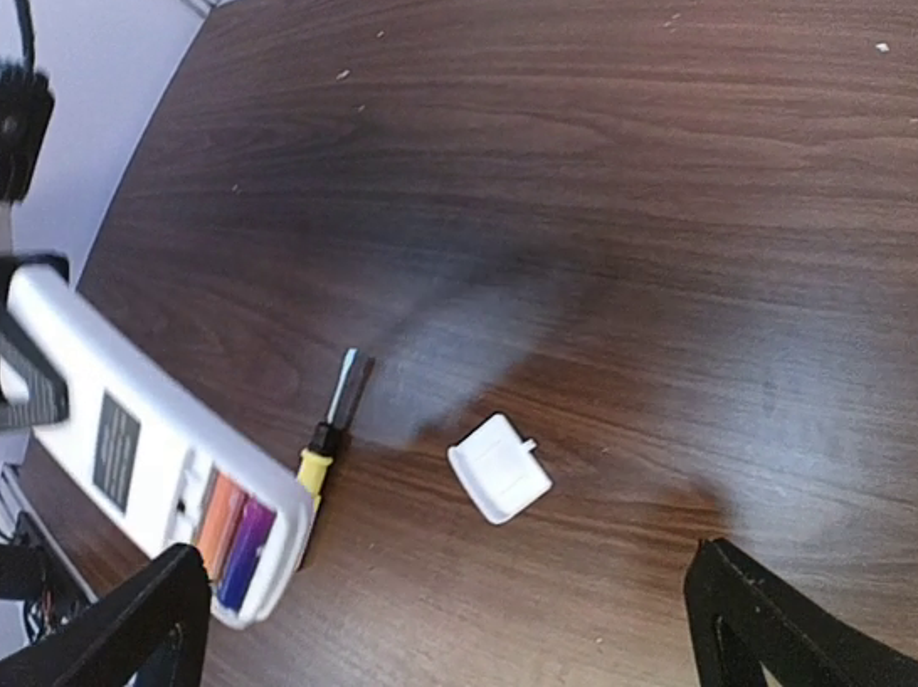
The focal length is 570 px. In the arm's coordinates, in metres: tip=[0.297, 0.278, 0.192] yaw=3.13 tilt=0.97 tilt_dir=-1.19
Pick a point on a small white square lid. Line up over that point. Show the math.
Small white square lid: pixel (501, 476)
Spot straight below the gripper: (642, 545)
Gap right in the image ≈ -0.068 m
Gap up in the image ≈ 0.041 m
Image right, in the arm's axes = (cos(yaw), sin(yaw)) = (cos(3.13), sin(3.13)) = (-1.000, 0.012)
Image up, in the arm's axes = (-sin(yaw), cos(yaw)) = (-0.012, -1.000)
Move = gap right × image right + gap up × image up = -0.068 × (-1.000, 0.012) + 0.041 × (-0.012, -1.000) = (0.068, -0.042) m
Target = tip + move = (0.297, 0.278) + (0.068, -0.042) = (0.365, 0.236) m
Length of the move = √(0.068² + (-0.042)²) = 0.080 m
Lined up before the move (within 0.02 m)? 0.080 ≥ 0.02, so no
